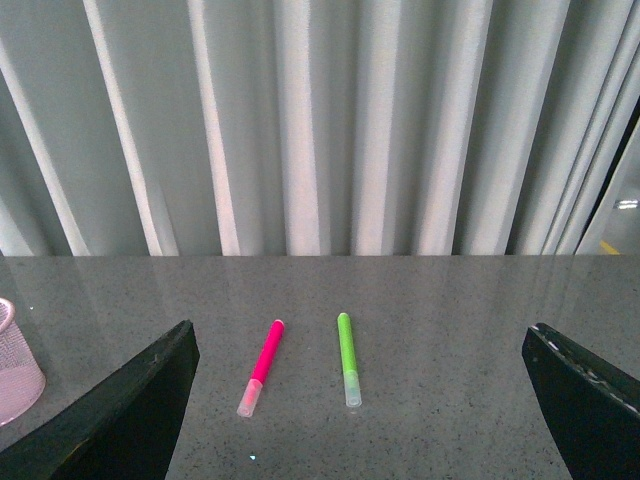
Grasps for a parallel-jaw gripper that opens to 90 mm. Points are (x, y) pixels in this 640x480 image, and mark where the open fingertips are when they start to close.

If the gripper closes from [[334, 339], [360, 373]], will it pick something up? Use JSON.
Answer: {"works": false, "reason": "slips"}

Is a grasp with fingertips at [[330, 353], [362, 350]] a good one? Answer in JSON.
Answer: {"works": true}

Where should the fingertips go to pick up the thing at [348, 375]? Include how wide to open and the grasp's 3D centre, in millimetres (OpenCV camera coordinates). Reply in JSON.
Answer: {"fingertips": [[330, 356], [363, 355]], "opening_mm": 38, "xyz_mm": [31, 129, 464]}

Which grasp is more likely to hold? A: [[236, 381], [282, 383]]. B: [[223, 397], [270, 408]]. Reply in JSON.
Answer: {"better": "A", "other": "off_balance"}

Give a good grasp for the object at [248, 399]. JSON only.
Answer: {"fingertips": [[251, 362], [281, 366]]}

